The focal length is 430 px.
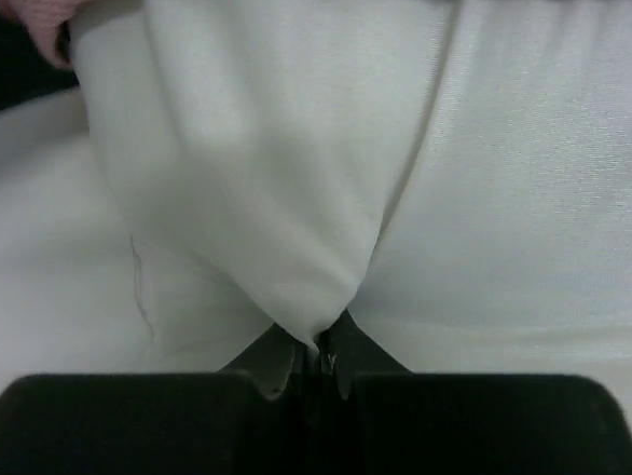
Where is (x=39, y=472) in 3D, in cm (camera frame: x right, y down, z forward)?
(-1.9, 1.6, 2.9)

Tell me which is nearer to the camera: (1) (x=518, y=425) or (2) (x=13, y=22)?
(1) (x=518, y=425)

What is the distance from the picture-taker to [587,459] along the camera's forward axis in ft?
0.10

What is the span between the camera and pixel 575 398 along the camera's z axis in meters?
0.03

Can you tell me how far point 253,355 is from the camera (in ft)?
0.29

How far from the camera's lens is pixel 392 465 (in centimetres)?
3.0

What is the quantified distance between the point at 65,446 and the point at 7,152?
206 mm

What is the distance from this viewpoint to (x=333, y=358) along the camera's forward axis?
86mm

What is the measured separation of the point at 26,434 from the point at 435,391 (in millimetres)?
31

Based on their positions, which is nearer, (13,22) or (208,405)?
(208,405)

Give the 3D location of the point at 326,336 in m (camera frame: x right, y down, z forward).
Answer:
(0.002, 0.023, 0.100)

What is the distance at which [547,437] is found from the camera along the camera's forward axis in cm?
3.0

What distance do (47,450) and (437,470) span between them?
28 millimetres

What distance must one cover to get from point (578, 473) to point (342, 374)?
0.05 m

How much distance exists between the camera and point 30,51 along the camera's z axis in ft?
0.56

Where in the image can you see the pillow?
(282, 188)

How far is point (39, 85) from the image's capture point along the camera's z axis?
0.592ft
